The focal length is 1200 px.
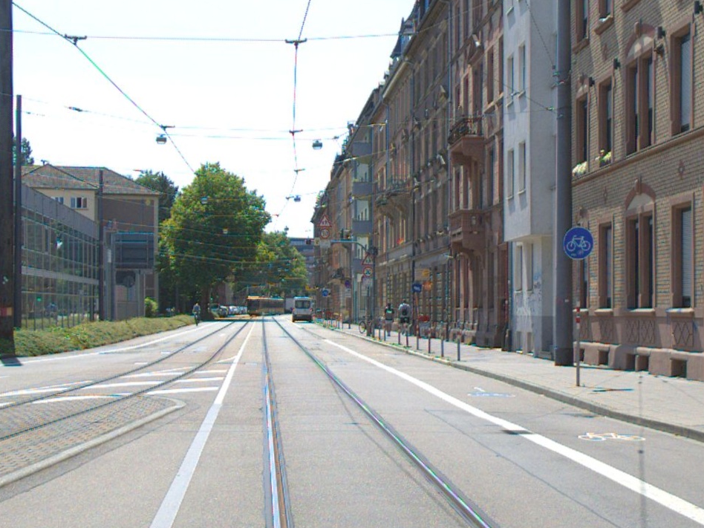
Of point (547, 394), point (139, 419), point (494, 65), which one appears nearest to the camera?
point (139, 419)

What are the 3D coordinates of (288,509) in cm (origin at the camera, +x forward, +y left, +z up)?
(917, 49, -180)

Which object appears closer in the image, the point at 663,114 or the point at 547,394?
the point at 547,394

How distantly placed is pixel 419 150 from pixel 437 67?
7.22m

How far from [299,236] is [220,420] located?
1954 inches

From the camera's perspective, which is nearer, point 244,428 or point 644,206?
point 244,428

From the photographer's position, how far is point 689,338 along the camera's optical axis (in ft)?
76.4

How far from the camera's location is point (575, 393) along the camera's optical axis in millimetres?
20457

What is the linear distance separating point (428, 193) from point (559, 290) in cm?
3025

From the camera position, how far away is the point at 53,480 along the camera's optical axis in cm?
1044

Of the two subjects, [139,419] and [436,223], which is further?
[436,223]

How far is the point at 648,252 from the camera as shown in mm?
26222

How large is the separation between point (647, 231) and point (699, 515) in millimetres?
18034

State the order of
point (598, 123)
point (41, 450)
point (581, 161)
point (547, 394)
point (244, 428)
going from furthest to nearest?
1. point (581, 161)
2. point (598, 123)
3. point (547, 394)
4. point (244, 428)
5. point (41, 450)

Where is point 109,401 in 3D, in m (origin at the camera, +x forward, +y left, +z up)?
(19.27, 3.89, -2.10)

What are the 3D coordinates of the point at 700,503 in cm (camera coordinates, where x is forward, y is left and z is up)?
(938, -276, -181)

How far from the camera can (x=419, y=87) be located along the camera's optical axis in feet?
207

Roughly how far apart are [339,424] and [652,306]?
11.9 metres

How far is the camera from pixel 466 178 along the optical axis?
48.1 metres

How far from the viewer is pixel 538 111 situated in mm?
34499

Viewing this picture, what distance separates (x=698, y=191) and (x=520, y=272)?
654 inches

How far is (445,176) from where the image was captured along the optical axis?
54.2m

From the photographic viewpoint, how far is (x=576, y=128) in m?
31.8
